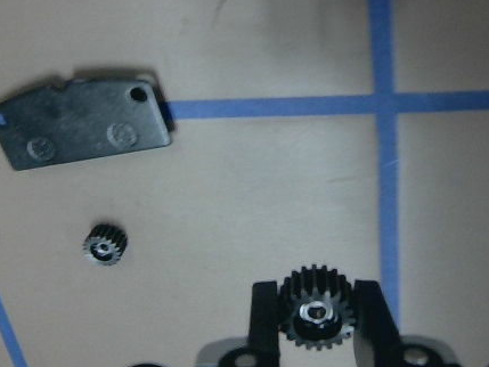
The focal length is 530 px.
> Estimate the small black bearing gear at 105,245's real width, not how big it looks in the image. No need to be exact. Reply in plain English.
The real width of the small black bearing gear at 105,245 is roughly 2cm.
